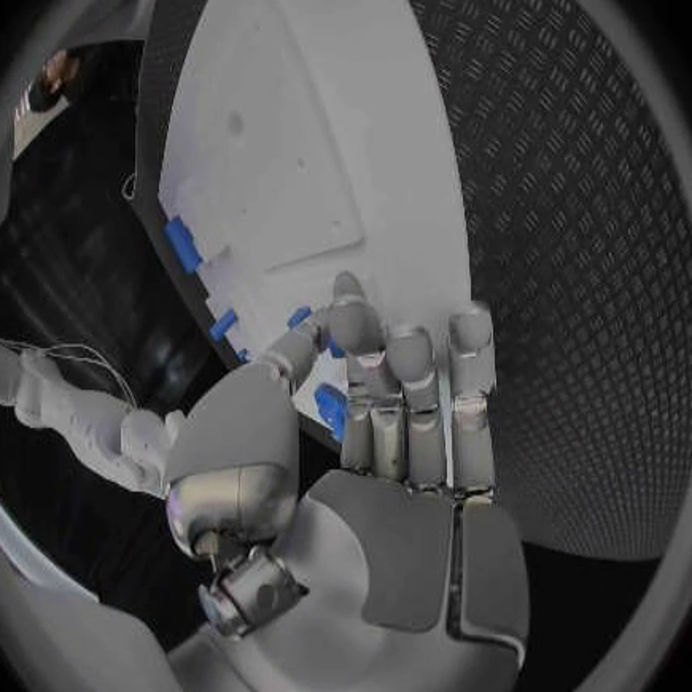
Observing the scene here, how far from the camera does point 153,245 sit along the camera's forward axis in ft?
1.48

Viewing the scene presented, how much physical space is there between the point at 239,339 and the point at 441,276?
29.9 centimetres

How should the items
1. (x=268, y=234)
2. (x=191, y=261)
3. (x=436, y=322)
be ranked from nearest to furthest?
(x=436, y=322)
(x=268, y=234)
(x=191, y=261)

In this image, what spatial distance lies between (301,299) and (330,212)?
7.7 centimetres

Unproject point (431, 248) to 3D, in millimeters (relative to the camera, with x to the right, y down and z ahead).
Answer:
(41, -37, 95)

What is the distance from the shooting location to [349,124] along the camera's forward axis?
80 mm

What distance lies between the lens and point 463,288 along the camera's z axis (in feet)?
0.32

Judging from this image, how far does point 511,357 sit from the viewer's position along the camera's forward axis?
0.10 metres

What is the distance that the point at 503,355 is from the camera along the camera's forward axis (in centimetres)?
10.4

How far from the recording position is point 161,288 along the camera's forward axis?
0.49 m

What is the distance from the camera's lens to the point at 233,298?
0.782 ft

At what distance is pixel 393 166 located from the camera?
8.2cm

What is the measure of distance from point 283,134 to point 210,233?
13.5 centimetres

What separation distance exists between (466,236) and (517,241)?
23mm

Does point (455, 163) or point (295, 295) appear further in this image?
point (295, 295)

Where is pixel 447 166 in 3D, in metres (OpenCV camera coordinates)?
(0.041, -0.058, 0.071)

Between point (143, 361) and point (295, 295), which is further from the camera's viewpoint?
point (143, 361)

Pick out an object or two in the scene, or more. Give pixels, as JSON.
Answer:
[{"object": "table", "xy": [590, 285]}]
